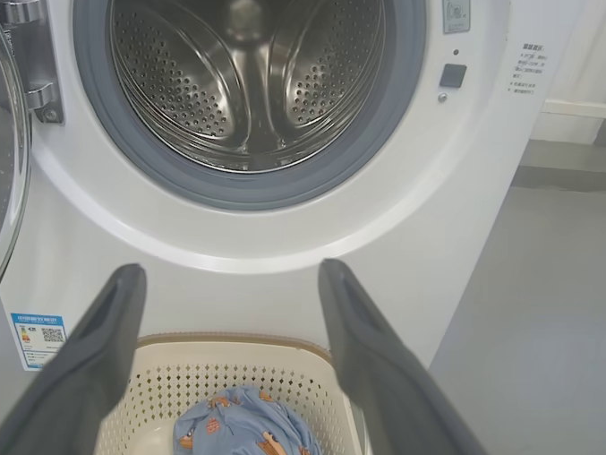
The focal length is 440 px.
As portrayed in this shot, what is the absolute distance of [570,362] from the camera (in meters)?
0.773

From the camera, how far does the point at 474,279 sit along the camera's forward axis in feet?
3.022

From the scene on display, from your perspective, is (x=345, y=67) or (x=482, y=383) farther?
(x=482, y=383)

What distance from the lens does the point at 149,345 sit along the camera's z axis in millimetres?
510

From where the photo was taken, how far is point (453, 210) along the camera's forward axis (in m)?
0.500

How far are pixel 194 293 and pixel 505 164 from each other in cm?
36.7

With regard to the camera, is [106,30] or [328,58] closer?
[106,30]

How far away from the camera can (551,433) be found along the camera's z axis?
2.140 feet

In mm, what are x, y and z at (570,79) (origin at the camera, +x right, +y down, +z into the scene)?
(775, -432, 1344)

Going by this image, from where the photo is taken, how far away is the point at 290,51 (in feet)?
1.404

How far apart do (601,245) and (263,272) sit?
94.7 cm

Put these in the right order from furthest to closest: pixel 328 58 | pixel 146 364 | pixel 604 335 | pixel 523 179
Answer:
pixel 523 179 > pixel 604 335 > pixel 146 364 > pixel 328 58

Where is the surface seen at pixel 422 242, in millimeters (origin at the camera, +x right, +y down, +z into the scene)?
(132, 16, 519)

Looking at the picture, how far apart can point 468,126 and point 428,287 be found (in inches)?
7.91

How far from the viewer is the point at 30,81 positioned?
34.7 centimetres

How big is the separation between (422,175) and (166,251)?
293mm

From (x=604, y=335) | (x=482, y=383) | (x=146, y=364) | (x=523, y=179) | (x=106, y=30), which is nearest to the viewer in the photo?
(x=106, y=30)

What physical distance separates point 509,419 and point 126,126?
2.076 ft

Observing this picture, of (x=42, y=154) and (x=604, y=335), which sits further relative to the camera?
(x=604, y=335)

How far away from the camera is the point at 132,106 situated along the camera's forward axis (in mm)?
401

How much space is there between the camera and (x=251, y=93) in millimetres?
448

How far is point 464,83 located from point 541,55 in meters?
0.067

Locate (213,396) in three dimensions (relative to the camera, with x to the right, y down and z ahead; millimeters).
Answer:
(-106, 199, 524)
